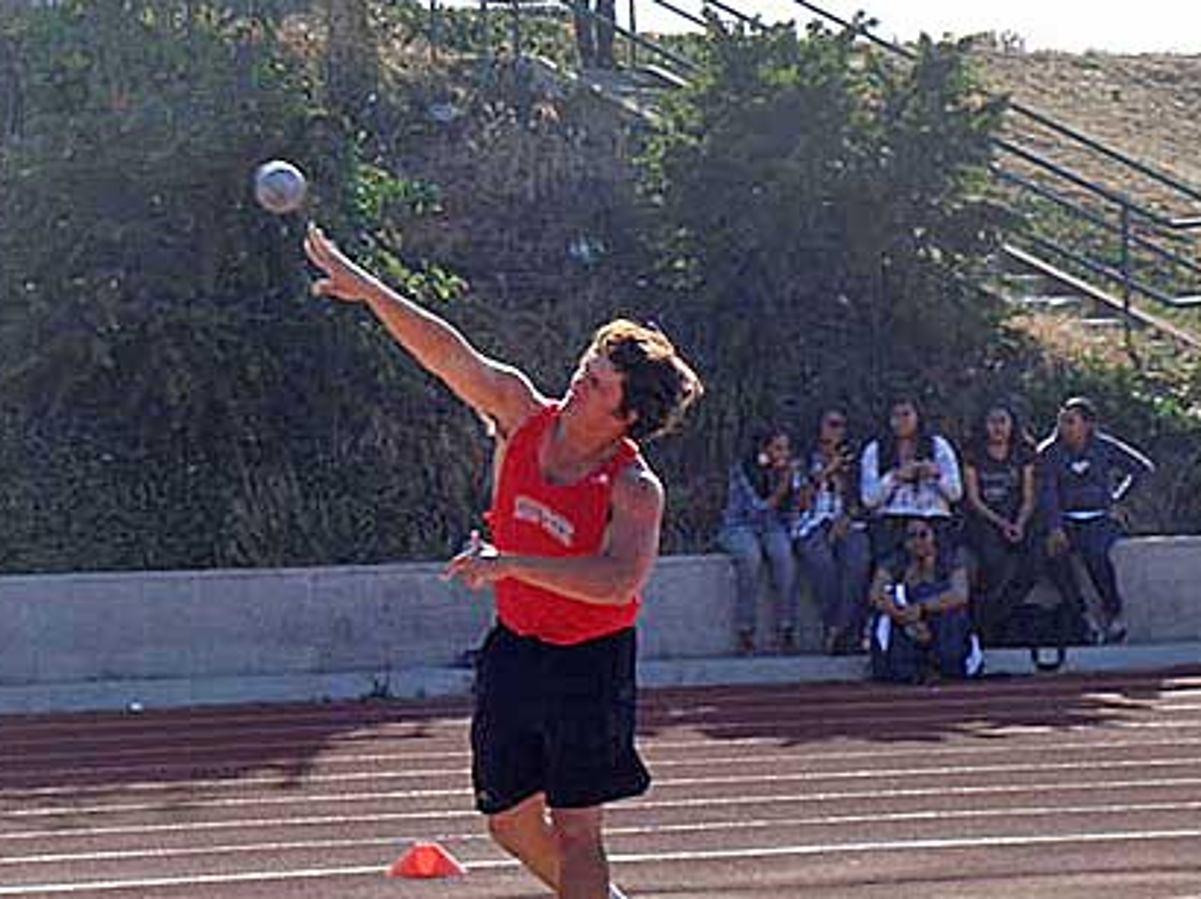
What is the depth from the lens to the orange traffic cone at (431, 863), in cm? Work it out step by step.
Edges: (389, 871), (464, 871)
Real size across the view ≈ 31.5 cm
Apparent size = 464 - 389 = 75 px
Focal length ≈ 3250 px
Distance = focal length × real size / apparent size = 3250 × 31.5 / 75 = 1365.0 cm
